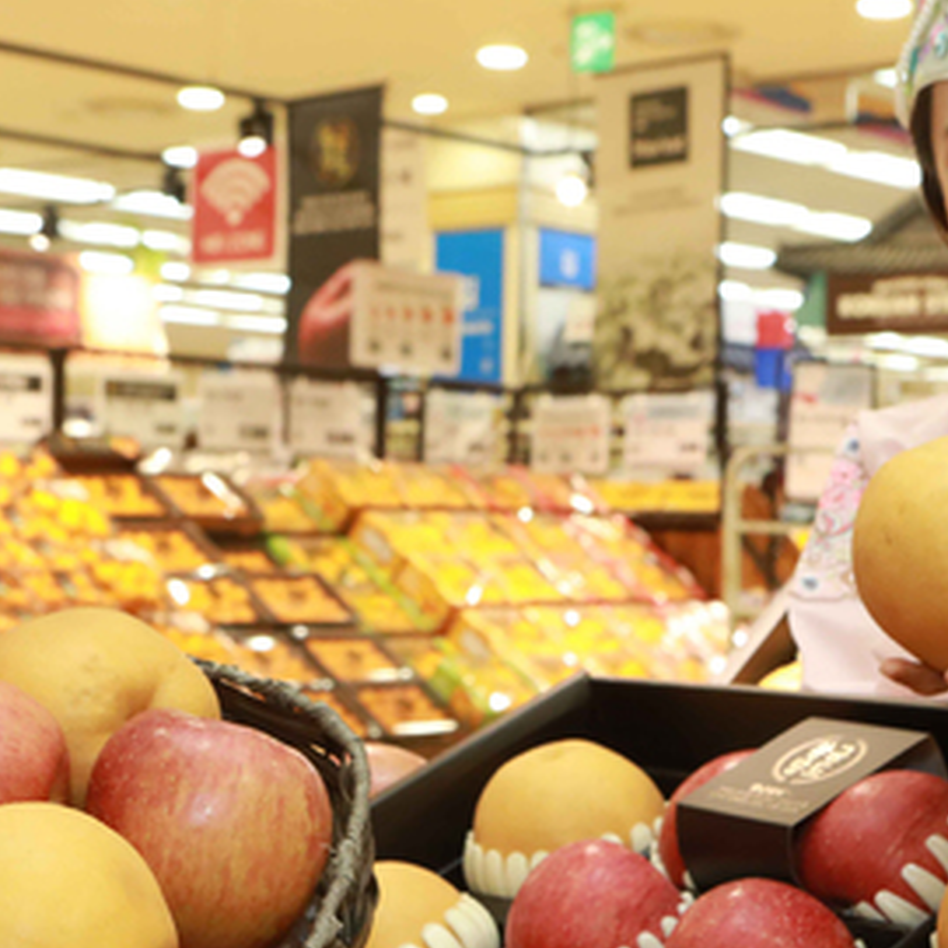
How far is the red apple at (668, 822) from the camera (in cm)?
172.0
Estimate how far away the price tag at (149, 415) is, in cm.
696.1
